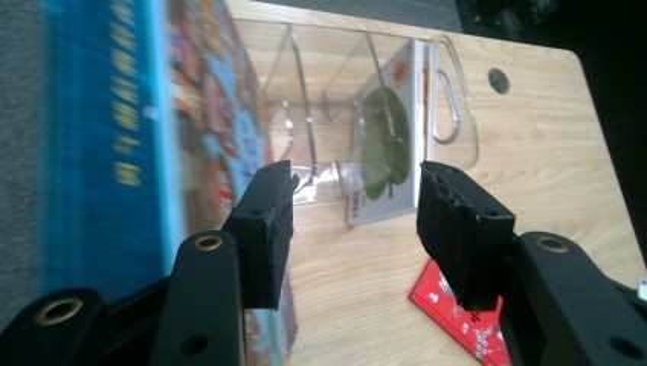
What depth does the camera see pixel (29, 252) at? Round it.
About 31 inches.

How big is the depth gap between pixel (444, 302) and pixel (235, 260)? Round it.
About 14 inches.

How far apart, point to point, are pixel (29, 252) and pixel (489, 46)? Round it.
About 43 inches.

So how far away from us is pixel (330, 176) in this picture? Round it.
About 16 inches.

Is it the case that pixel (359, 44) is closer to the camera than pixel (489, 46)? Return a boolean.
True

What is the true 3D distance from pixel (142, 328) to pixel (359, 44)? Round it.
About 13 inches.

